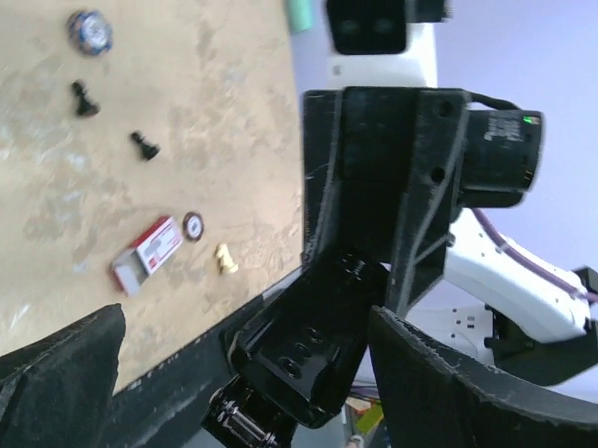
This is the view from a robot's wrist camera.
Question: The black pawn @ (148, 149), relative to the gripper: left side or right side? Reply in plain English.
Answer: Should be left.

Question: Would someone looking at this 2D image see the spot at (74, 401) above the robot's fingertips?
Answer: No.

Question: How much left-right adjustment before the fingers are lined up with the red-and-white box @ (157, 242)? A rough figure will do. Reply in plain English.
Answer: 12 cm left to line up with the red-and-white box @ (157, 242).

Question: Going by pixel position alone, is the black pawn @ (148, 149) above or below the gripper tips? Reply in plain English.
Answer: In the shot, the black pawn @ (148, 149) is above the gripper tips.

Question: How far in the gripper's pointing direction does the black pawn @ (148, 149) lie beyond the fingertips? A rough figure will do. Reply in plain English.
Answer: Approx. 32 cm.

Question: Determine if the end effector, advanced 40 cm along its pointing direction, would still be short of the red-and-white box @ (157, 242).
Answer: No.

